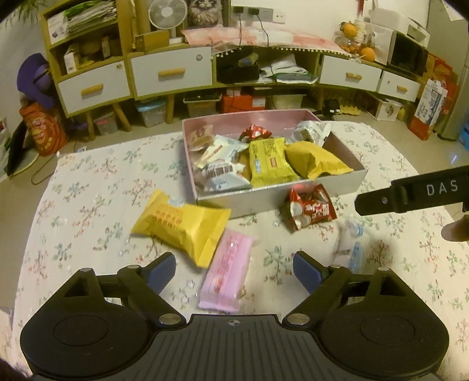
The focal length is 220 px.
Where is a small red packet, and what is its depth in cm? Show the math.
Location: (255, 132)
Endpoints: (240, 136), (267, 129)
Apparent size = √((267 − 240)² + (136 − 129)²) = 28 px
Physical size ≈ 4.9 cm
Depth = focal length × physical size / apparent size = 220 × 4.9 / 28 = 38.5 cm
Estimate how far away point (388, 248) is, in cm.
25.1
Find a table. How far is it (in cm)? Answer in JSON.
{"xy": [97, 188], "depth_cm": 32.4}
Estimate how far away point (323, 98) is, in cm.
117.7
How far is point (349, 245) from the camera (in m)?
0.23
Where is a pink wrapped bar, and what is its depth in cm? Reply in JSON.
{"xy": [227, 273], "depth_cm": 21.1}
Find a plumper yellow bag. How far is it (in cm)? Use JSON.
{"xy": [315, 161], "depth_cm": 27.5}
